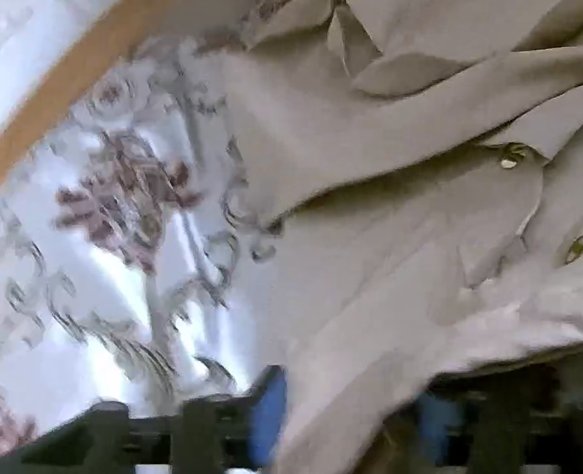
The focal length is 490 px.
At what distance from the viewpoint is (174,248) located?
35.2 centimetres

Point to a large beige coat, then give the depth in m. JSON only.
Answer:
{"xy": [570, 145], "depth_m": 0.222}

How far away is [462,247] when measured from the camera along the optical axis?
0.218m

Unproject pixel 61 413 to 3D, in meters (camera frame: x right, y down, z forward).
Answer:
(-0.150, 0.109, 0.276)

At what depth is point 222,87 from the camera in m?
0.511

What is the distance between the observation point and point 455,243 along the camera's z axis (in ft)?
0.735

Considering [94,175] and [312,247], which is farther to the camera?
[94,175]

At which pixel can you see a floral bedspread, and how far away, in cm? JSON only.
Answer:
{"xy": [124, 224], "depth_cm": 39.5}

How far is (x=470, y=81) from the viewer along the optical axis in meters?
0.276

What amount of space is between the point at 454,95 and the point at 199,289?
203 mm

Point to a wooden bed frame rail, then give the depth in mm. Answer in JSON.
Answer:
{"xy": [96, 32], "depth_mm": 557}

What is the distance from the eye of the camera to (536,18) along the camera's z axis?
0.258 metres

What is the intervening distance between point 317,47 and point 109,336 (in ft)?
0.999

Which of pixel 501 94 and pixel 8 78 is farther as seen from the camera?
pixel 8 78

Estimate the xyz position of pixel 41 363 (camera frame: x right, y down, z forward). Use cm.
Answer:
(-18.3, 8.8, 31.5)

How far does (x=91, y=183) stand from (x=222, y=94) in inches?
6.52

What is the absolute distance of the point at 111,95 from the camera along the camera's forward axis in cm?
52.5

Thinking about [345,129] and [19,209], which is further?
[19,209]

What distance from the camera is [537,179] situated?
0.222 meters

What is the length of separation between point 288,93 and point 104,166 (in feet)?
0.632
